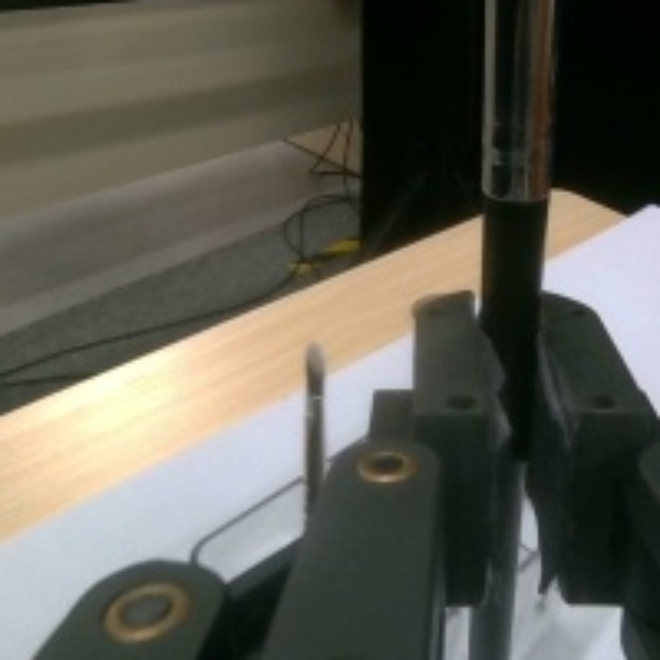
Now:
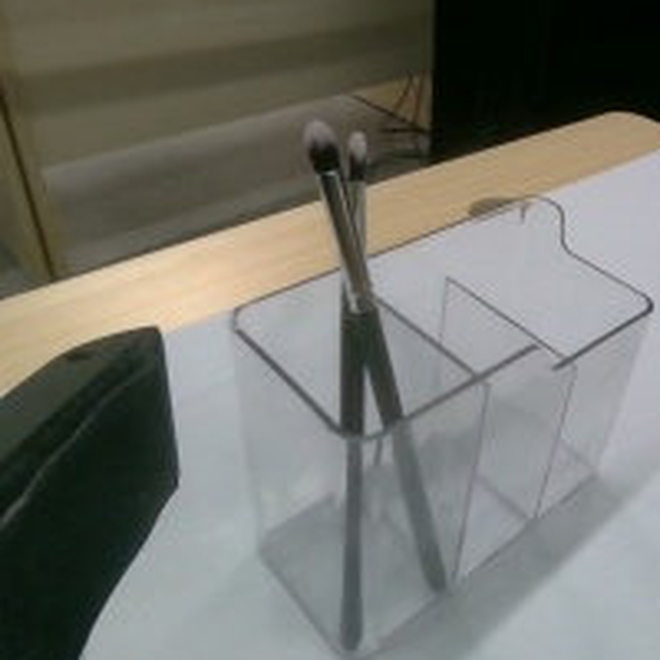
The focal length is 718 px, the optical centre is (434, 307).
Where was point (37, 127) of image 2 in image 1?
out of view
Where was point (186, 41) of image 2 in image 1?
[107, 97]
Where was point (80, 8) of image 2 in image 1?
out of view
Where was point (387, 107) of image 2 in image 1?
[316, 150]
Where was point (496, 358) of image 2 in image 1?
hidden
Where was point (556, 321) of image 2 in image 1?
hidden
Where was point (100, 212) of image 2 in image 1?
[18, 271]
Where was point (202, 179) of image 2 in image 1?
[127, 232]
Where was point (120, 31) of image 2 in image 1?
[36, 89]
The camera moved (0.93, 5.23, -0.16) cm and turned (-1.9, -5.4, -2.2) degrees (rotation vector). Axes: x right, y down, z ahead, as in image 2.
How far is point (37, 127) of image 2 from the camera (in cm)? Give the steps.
Match in image 1: out of view, so can't triangulate
Depth ≈ 128.1 cm
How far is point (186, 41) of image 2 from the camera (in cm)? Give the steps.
Match in image 1: (107, 97)
Lens distortion: small
Without the rotation = (107, 97) rotated by (1.9, 5.4, 2.2) degrees = (191, 68)
Shift in y = 68 - 41 = 27 px
Pixels from centre = 68 - 307 = -239 px
Depth = (focal length · move down - pixels from centre · move ahead) / shift = (718 · 5.23 - (-239) · (-0.16)) / 27 = (3755.14 - 38.24) / 27 = 3716.9 / 27 = 137.7 cm
